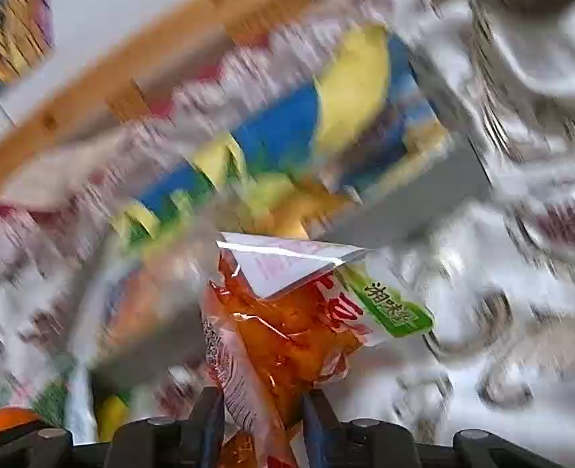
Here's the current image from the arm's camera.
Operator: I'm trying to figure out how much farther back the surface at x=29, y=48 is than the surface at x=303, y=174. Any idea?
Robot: 260 mm.
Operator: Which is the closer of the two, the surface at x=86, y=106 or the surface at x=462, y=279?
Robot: The surface at x=462, y=279.
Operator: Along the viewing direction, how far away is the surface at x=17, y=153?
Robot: 656 mm.
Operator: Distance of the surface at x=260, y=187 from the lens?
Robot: 426 mm.
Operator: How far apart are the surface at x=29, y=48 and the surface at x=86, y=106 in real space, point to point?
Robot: 155 mm.
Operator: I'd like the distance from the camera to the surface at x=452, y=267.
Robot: 238 mm.
